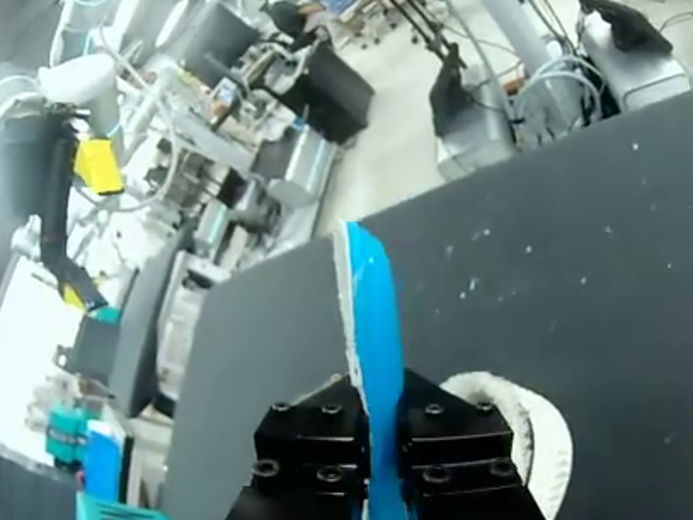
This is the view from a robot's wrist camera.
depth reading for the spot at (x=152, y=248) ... 397.3 cm
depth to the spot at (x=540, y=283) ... 19.2 cm
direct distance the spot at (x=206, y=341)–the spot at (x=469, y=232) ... 46.6 cm
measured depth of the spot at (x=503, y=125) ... 89.0 cm
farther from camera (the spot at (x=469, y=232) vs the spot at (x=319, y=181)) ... The spot at (x=319, y=181)
